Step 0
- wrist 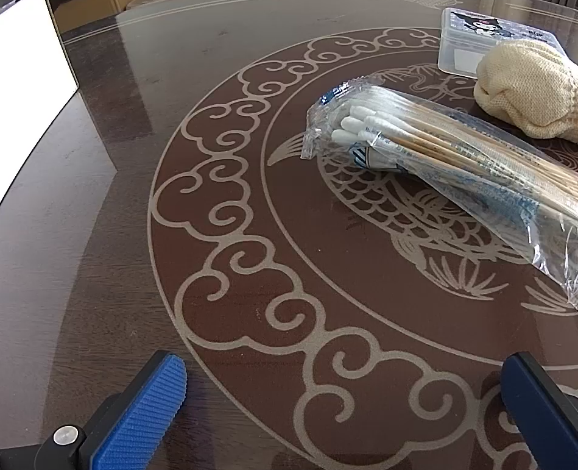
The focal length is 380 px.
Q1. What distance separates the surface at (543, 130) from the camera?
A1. It's 14.9 centimetres away.

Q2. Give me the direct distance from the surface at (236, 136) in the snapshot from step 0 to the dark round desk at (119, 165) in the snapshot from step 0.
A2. Estimated: 6.7 centimetres.

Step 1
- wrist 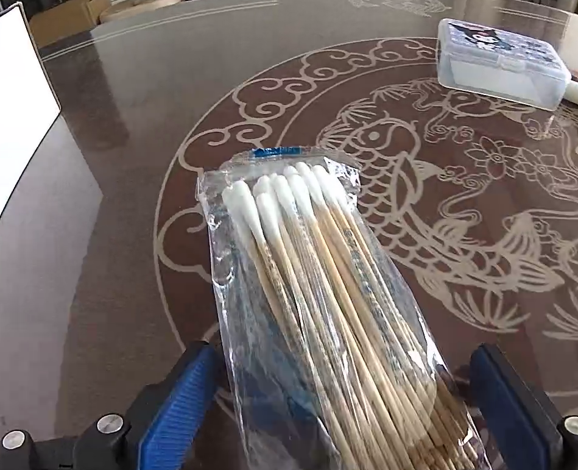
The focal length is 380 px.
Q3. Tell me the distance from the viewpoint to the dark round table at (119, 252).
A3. Around 15.5 centimetres.

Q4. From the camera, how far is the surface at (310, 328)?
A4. Maybe 10.3 centimetres.

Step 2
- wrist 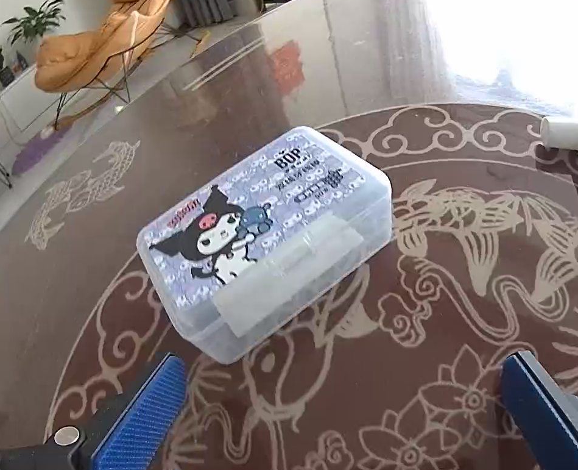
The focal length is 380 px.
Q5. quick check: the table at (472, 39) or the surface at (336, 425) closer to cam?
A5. Going with the surface at (336, 425).

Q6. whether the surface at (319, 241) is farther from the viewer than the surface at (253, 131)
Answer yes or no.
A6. No.

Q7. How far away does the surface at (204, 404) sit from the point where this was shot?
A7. Maybe 12.8 centimetres.

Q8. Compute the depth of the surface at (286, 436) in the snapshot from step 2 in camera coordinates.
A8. About 11.3 centimetres.

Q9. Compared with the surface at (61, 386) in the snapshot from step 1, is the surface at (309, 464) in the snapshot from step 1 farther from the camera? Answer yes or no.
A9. No.

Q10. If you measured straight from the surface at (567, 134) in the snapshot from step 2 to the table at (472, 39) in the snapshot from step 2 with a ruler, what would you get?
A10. Somewhere around 16.9 centimetres.

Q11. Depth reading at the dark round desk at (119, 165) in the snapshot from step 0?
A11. Roughly 18.7 centimetres from the viewpoint.

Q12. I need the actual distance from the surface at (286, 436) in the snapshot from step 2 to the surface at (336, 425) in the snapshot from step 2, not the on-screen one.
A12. It comes to 1.7 centimetres.

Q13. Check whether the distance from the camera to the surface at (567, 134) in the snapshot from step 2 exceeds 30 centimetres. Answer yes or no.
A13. No.

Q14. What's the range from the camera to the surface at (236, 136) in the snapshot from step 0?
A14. Around 18.7 centimetres.

